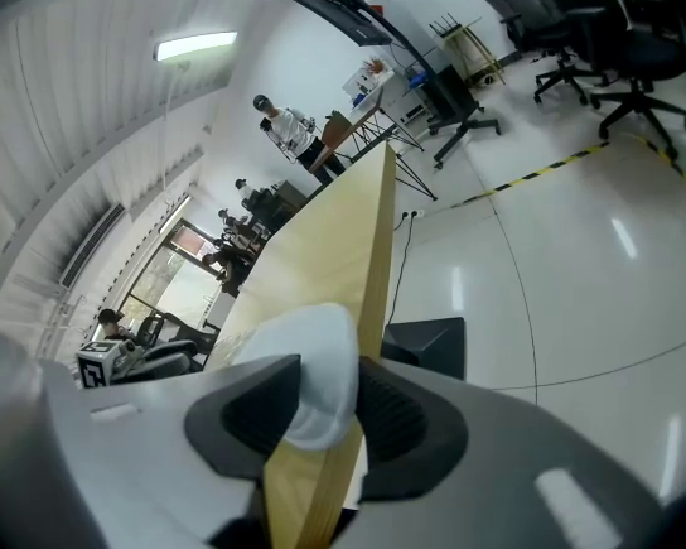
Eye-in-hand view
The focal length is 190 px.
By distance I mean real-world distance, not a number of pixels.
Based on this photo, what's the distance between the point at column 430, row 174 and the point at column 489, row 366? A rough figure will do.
About 1.4 m apart.
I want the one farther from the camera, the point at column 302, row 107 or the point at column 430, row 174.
The point at column 302, row 107.
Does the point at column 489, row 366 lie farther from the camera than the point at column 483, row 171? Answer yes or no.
no
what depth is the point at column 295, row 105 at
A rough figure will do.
About 2.3 m.
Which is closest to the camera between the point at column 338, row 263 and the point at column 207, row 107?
The point at column 338, row 263 sits closer.
